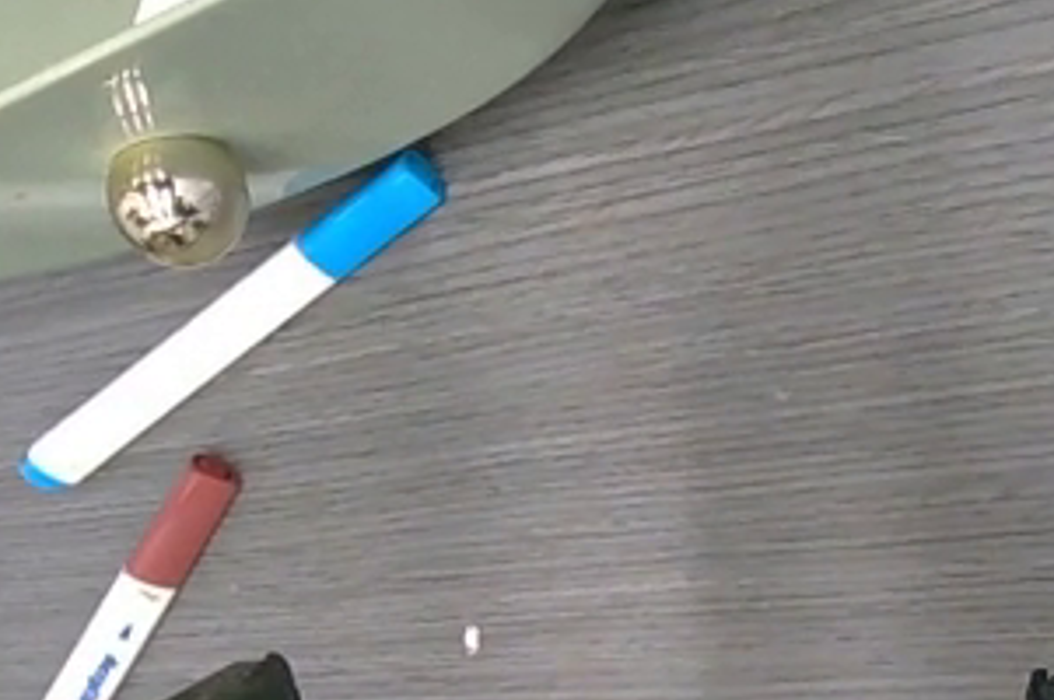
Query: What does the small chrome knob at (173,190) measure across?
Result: 0.9 in
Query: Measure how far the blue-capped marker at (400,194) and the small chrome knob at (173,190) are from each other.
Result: 2.2 in
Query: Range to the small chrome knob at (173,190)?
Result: 8.8 in
